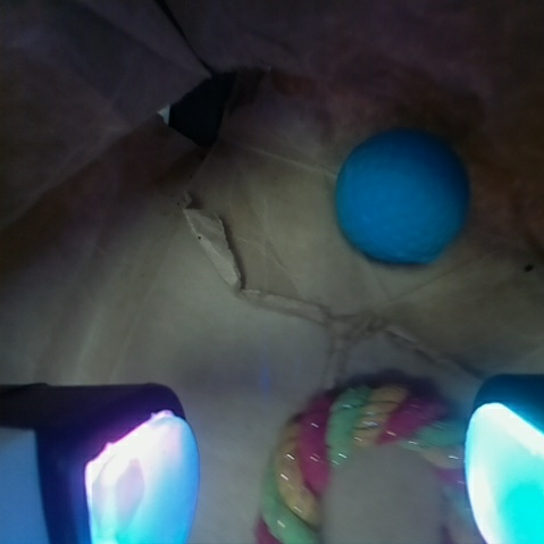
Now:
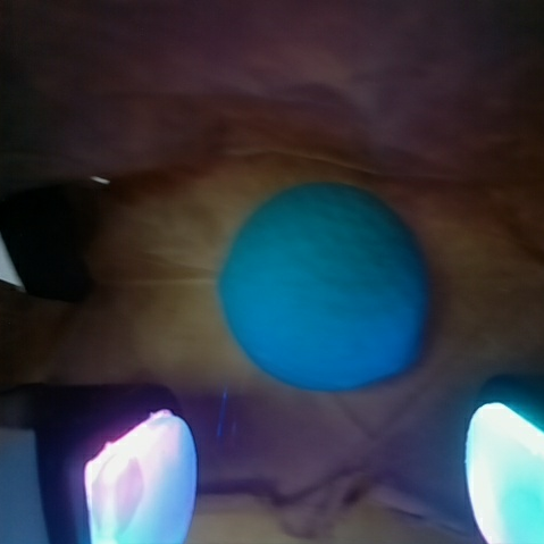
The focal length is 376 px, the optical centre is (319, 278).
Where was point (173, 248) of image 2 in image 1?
[294, 134]
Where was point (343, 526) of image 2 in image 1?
[359, 344]
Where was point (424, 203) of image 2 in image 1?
[470, 169]
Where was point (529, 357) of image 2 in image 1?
[494, 286]
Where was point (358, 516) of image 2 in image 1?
[369, 341]
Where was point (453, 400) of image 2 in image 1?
[443, 295]
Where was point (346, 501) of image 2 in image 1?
[365, 331]
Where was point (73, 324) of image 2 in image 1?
[200, 162]
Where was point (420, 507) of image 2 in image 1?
[407, 347]
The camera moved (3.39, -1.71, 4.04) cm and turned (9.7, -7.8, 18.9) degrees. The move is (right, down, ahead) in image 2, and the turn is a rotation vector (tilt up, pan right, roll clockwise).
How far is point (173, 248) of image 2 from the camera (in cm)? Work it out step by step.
Match in image 1: (294, 134)
Lens distortion: small
Without the rotation = (294, 134) rotated by (-9.7, 7.8, -18.9) degrees = (312, 210)
Shift in x = 312 - 173 = 139 px
Pixels from centre = 312 - 319 = -7 px
Depth = (focal length * move right - pixels from centre * move ahead) / shift = (376 * 3.39 - (-7) * 4.04) / 139 = (1274.64 - (-28.28)) / 139 = 1302.92 / 139 = 9.4 cm
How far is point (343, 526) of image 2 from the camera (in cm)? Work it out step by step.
Match in image 1: (359, 344)
Lens distortion: too large to triangulate
Estimated depth ≈ 7.4 cm
